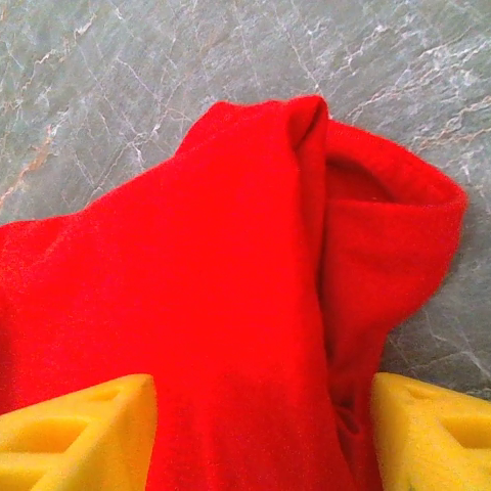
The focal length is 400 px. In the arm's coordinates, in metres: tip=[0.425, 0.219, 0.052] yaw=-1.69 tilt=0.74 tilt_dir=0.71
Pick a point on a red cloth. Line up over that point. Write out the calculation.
Red cloth: pixel (247, 275)
Going straight down, the gripper lands at: (292, 376)
Gap right in the image ≈ -0.015 m
Gap up in the image ≈ 0.026 m
Image right, in the arm's axes = (cos(yaw), sin(yaw)) = (cos(-1.69), sin(-1.69)) = (-0.119, -0.993)
Image up, in the arm's axes = (-sin(yaw), cos(yaw)) = (0.993, -0.119)
Move = gap right × image right + gap up × image up = -0.015 × (-0.119, -0.993) + 0.026 × (0.993, -0.119) = (0.028, 0.012) m
Target = tip + move = (0.425, 0.219) + (0.028, 0.012) = (0.453, 0.231) m
Length of the move = √(0.028² + 0.012²) = 0.030 m
Already lined up (within 0.02 m)? 0.030 ≥ 0.02, so no
